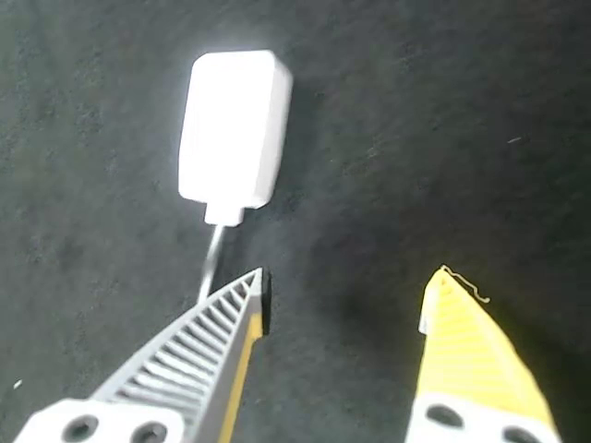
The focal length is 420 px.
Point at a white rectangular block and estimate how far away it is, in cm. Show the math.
Location: (231, 125)
Endpoints: (209, 289), (245, 50)
Apparent size = √((245 - 209)² + (289 - 50)²) = 242 px
True size ≈ 8.6 cm
Depth = focal length × true size / apparent size = 420 × 8.6 / 242 = 14.9 cm
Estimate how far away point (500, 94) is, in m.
0.130
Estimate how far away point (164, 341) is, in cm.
9.5
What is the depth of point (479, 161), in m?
0.131
